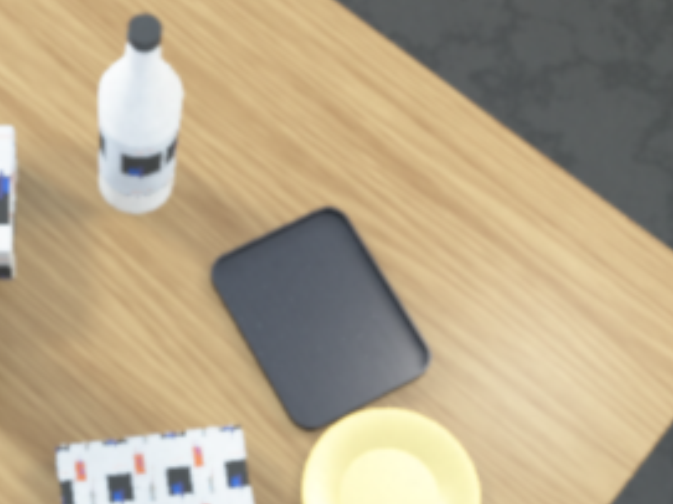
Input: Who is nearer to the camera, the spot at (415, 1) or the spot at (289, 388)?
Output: the spot at (289, 388)
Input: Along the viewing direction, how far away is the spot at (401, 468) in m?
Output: 1.51 metres
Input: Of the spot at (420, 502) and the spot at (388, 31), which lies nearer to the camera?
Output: the spot at (420, 502)
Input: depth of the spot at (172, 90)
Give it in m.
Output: 1.40 metres
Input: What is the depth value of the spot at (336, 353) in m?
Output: 1.54 metres
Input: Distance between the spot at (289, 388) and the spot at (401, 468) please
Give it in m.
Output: 0.13 metres
